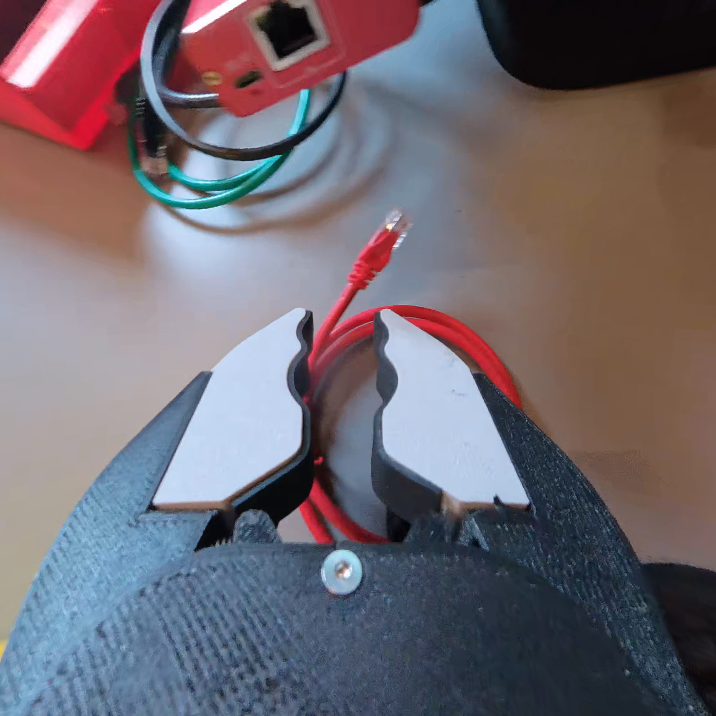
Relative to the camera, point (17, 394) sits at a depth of 181 millimetres.
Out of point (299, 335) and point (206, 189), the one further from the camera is point (206, 189).
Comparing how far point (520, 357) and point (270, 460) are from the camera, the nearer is point (270, 460).
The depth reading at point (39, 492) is 172 millimetres.
